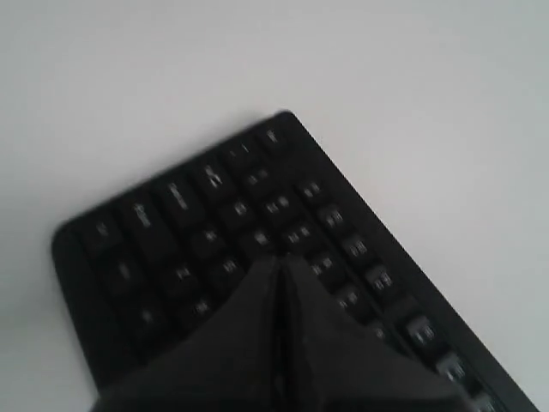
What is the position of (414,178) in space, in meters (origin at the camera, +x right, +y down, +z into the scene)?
(0.080, -0.007, 0.242)

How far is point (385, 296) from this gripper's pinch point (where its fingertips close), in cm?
8.5

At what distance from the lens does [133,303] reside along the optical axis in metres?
0.187

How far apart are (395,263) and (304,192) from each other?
0.055 m

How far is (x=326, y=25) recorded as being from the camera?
0.969 ft

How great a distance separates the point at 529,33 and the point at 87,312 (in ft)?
1.056

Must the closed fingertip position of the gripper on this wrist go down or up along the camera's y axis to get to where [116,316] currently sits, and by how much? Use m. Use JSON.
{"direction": "down", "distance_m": 0.022}

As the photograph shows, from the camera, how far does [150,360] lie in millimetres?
178

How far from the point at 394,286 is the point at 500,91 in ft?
0.523

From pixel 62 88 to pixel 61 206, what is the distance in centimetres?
8.1

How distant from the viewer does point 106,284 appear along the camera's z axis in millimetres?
191

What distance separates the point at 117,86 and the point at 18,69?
0.064 m

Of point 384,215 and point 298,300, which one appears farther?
point 384,215

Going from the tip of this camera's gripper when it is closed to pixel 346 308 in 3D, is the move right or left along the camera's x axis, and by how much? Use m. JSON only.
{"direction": "right", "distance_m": 0.030}

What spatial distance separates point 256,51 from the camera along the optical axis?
11.13 inches

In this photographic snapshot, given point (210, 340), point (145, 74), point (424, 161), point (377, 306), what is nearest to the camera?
point (210, 340)

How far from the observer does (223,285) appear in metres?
0.190

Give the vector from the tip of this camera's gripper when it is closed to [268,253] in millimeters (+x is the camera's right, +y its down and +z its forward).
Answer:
(-4, -4, 76)

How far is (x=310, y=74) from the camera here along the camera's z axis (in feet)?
0.903

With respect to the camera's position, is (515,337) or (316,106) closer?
(515,337)

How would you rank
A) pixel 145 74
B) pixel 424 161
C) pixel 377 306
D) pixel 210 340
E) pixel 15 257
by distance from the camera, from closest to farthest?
pixel 210 340 < pixel 377 306 < pixel 15 257 < pixel 424 161 < pixel 145 74

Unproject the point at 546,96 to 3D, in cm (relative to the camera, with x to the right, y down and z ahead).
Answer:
(17.2, -5.8, 26.8)

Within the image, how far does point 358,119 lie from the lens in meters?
0.260

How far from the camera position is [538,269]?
0.217 m

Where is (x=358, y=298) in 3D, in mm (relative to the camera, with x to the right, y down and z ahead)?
(38, 48, 188)

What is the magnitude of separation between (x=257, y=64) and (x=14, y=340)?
0.203 meters
